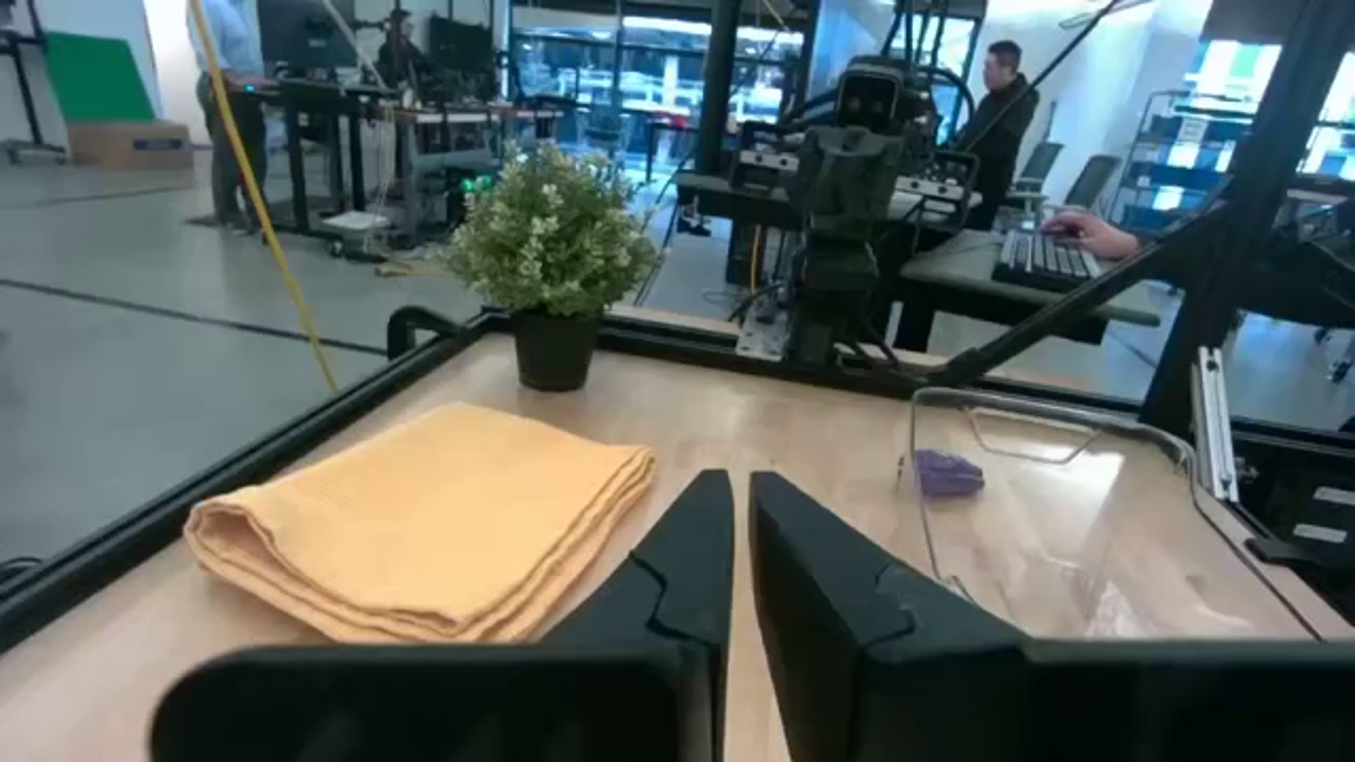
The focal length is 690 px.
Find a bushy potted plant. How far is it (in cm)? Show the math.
Location: (553, 250)
Edge pixels: (467, 215), (614, 299)
Size in pixels = √((614 − 467)² + (299 − 215)²) = 169 px
Real size ≈ 13.8 cm
Distance from the camera = focal length × real size ÷ size in pixels = 690 × 13.8 ÷ 169 = 56.3 cm
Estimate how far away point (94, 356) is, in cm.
234.4
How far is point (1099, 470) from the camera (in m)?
0.610
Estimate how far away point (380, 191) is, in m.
3.975
